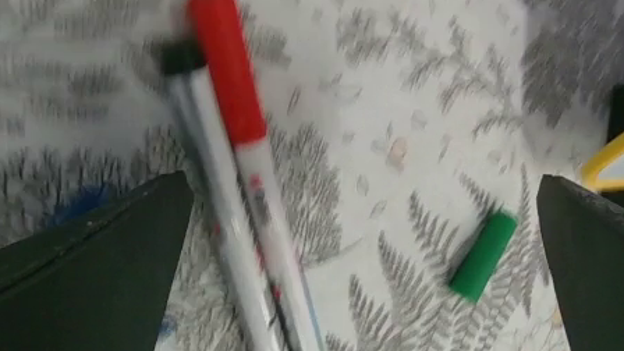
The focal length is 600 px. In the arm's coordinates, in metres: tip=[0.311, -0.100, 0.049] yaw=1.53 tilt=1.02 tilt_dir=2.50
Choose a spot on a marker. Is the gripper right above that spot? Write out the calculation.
Marker: at (215, 17)
Where the gripper would land: (273, 168)
Error right in the image ≈ -0.026 m
Error up in the image ≈ 0.042 m
Image right, in the arm's axes = (cos(yaw), sin(yaw)) = (cos(1.53), sin(1.53)) = (0.041, 0.999)
Image up, in the arm's axes = (-sin(yaw), cos(yaw)) = (-0.999, 0.041)
Move = error right * image right + error up * image up = -0.026 * (0.041, 0.999) + 0.042 * (-0.999, 0.041) = (-0.043, -0.024) m
Target = tip + move = (0.311, -0.100) + (-0.043, -0.024) = (0.268, -0.124) m
Length of the move = sqrt((-0.043)^2 + (-0.024)^2) = 0.049 m
Lined up (within 0.02 m)? 0.049 >= 0.02, so no
